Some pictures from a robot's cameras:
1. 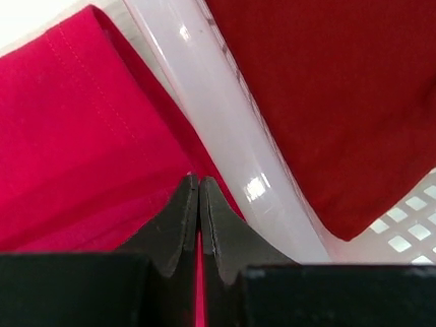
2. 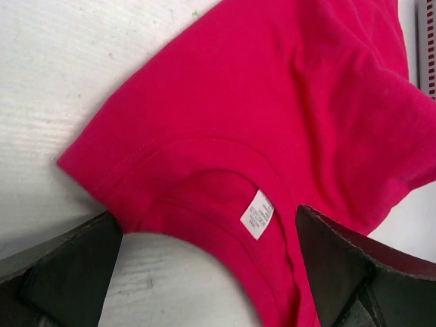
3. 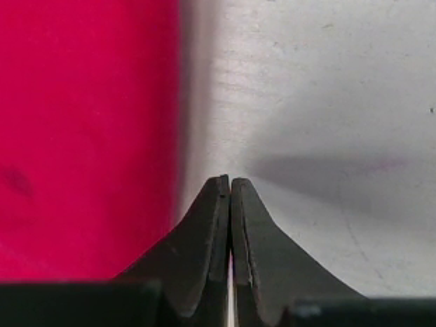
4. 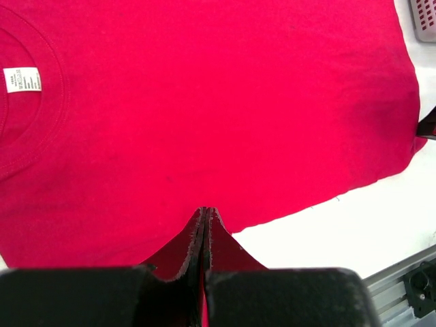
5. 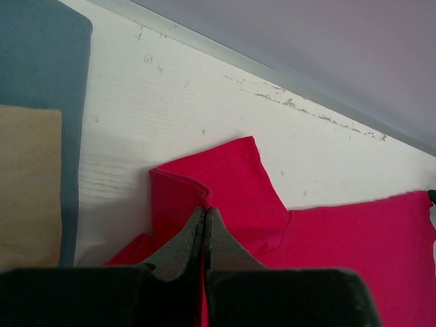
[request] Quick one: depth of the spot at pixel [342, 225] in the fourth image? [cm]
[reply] Looking through the camera, the spot at pixel [342, 225] in the fourth image is about 39.4 cm away.
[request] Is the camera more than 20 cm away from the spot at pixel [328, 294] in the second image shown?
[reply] Nope.
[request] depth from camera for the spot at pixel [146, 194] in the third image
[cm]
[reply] Seen from the camera, the spot at pixel [146, 194] in the third image lies at a depth of 15.5 cm.
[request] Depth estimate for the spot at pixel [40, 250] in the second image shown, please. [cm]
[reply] The camera's distance to the spot at pixel [40, 250] in the second image shown comes out to 9.5 cm.
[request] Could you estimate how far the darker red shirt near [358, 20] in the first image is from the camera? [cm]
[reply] The darker red shirt near [358, 20] in the first image has a depth from the camera of 18.4 cm.
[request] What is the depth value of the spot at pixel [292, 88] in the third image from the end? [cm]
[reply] The distance from the camera to the spot at pixel [292, 88] in the third image from the end is 14.3 cm.
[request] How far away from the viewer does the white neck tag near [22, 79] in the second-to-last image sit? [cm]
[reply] Along the camera's viewing axis, the white neck tag near [22, 79] in the second-to-last image is 25.5 cm out.
